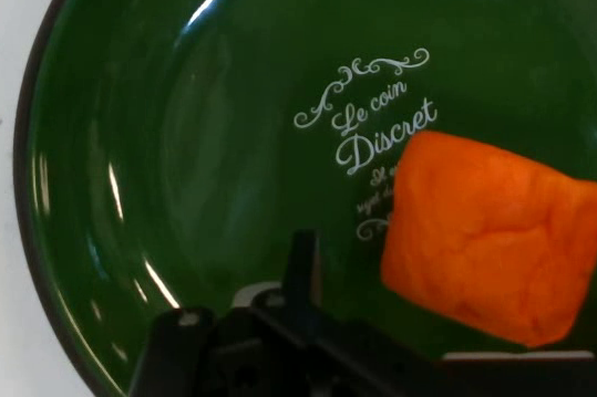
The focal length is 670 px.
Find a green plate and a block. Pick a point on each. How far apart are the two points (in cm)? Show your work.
Green plate: pixel (153, 87), depth ≈ 23.1 cm
Block: pixel (497, 241), depth ≈ 17.3 cm
Offset across the image ≈ 11.4 cm
Depth offset = 23.1 - 17.3 = 5.8 cm
Distance = sqrt(offset across the image^2 + depth offset^2) = sqrt(11.4^2 + 5.8^2) = 12.8 cm
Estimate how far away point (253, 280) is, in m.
0.22
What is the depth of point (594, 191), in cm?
17.6
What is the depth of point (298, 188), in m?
0.23
